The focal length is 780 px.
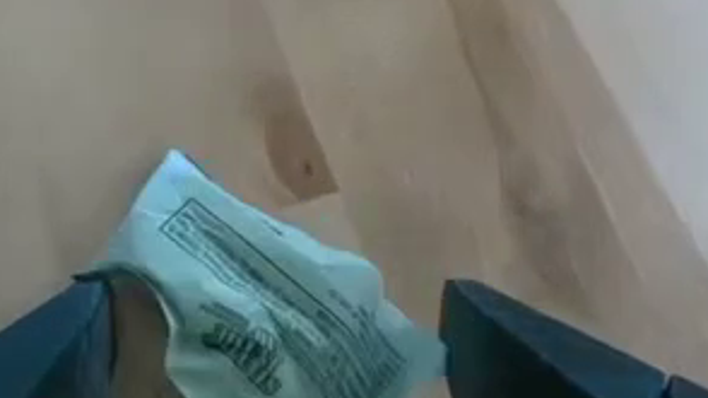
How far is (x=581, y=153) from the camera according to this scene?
0.137 metres

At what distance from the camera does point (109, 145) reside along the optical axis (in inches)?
4.30

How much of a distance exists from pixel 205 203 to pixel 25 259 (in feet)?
0.084

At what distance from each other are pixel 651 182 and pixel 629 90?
0.016 meters

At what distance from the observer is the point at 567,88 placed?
0.140 m

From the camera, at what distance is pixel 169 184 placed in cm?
10.6

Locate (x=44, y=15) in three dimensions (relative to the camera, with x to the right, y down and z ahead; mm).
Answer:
(-46, -27, 111)

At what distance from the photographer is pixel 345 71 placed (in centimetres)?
12.6

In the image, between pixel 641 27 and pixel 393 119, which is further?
pixel 641 27

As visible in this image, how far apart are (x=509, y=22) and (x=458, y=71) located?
1.4 cm

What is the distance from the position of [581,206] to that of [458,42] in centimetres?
3.3

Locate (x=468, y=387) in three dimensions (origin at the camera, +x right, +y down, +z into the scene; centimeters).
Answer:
(1.4, 2.3, 10.2)

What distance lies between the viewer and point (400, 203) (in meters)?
0.123

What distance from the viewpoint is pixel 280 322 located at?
0.336ft

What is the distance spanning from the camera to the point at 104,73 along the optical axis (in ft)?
0.367

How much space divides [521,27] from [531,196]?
3.0cm

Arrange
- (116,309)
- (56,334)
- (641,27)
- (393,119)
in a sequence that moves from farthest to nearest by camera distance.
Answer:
(641,27)
(393,119)
(116,309)
(56,334)

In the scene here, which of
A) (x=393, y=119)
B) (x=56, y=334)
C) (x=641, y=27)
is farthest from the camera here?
(x=641, y=27)

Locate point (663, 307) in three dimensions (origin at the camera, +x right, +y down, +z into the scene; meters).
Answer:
(0.048, 0.017, 0.134)

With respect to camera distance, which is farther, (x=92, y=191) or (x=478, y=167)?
(x=478, y=167)

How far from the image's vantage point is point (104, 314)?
9.8 centimetres

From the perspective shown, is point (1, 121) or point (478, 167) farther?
point (478, 167)

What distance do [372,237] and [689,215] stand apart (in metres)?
0.056
